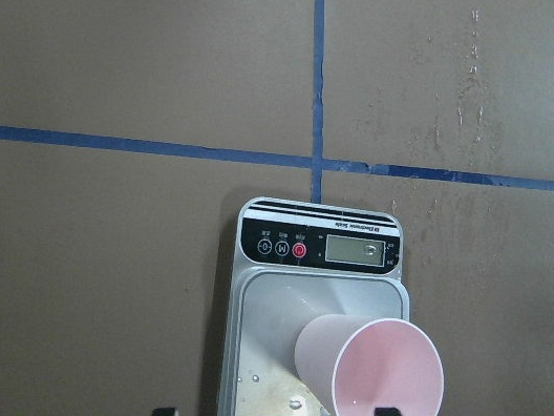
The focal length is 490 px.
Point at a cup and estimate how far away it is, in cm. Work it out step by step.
Pixel: (363, 366)
Opposite edges: (296, 365), (441, 365)
Size in the image = 441 - 296 = 145 px
Real size ≈ 9.8 cm
Depth = focal length × real size / size in the image = 490 × 9.8 / 145 = 33.1 cm
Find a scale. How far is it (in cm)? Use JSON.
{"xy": [310, 261], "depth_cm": 39.5}
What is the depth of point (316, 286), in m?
0.381
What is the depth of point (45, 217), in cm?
36.0
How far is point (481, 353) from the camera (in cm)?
45.2
